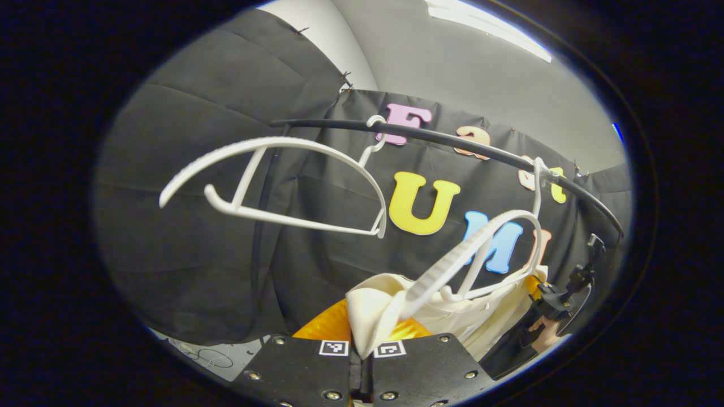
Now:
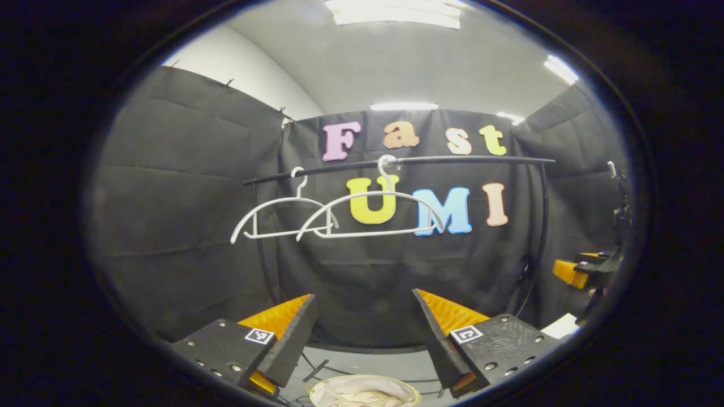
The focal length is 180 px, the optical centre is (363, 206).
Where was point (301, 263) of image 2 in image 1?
[306, 250]
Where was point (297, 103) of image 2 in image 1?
[360, 77]
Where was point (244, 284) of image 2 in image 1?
[221, 255]
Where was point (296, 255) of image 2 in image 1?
[303, 239]
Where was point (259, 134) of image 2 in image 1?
[313, 88]
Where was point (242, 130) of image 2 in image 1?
[297, 77]
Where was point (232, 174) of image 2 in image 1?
[263, 118]
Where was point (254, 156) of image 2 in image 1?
[298, 109]
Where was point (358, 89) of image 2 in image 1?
[423, 87]
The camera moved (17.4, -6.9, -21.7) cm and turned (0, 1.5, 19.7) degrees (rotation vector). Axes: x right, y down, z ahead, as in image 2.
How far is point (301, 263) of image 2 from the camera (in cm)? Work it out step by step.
In image 1: (306, 250)
Lens distortion: too large to triangulate
Depth ≈ 98.1 cm
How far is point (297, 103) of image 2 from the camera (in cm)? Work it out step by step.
In image 1: (360, 77)
Lens distortion: too large to triangulate
Depth ≈ 183.4 cm
